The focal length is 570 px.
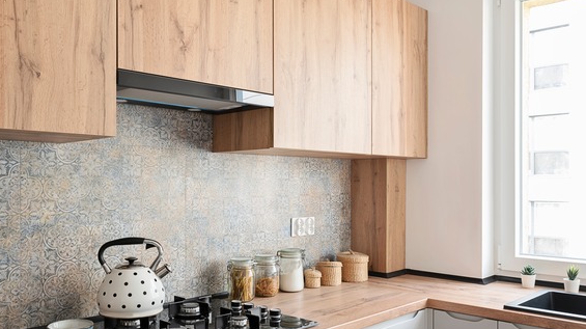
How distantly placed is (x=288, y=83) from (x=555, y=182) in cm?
145

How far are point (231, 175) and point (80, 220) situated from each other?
708 mm

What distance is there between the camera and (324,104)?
2.33 metres

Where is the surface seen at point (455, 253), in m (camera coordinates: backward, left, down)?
(-2.91, -0.83, 0.45)

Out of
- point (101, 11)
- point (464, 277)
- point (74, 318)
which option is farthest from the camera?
point (464, 277)

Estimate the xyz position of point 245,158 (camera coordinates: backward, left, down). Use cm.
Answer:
(-250, 21, -3)

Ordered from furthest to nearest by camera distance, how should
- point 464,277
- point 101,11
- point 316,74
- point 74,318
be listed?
point 464,277
point 316,74
point 74,318
point 101,11

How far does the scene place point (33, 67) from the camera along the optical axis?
1427 millimetres

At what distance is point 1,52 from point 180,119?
90 centimetres

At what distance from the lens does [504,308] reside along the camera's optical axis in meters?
2.25

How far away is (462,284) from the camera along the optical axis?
2.78m

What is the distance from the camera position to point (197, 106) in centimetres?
210

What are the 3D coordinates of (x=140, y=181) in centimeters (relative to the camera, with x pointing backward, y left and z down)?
(-208, 57, 6)

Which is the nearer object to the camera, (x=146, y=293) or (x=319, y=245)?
(x=146, y=293)

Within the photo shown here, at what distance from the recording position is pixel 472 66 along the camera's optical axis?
9.40ft

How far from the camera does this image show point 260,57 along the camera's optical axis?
2060 millimetres

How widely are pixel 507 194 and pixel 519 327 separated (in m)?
0.84

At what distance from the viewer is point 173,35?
1.77m

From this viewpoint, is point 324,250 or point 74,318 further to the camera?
point 324,250

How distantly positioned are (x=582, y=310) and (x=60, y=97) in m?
2.27

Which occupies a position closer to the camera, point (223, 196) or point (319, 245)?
point (223, 196)

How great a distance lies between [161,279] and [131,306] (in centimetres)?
28

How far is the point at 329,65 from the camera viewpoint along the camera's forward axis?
2.37m
